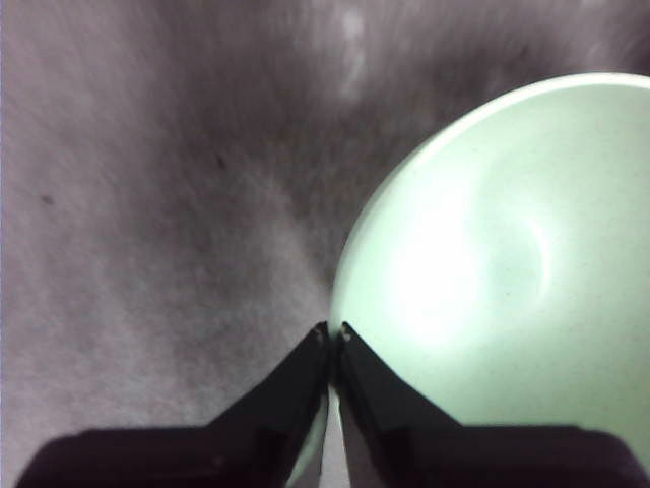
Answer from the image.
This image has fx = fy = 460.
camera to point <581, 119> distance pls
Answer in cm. 13.5 cm.
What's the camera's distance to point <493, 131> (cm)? 14.1 cm.
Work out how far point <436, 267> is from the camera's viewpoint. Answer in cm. 16.8 cm.
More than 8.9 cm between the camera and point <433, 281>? Yes.
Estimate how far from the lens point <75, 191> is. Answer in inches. 8.0 in.
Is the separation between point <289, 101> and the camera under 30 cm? Yes.
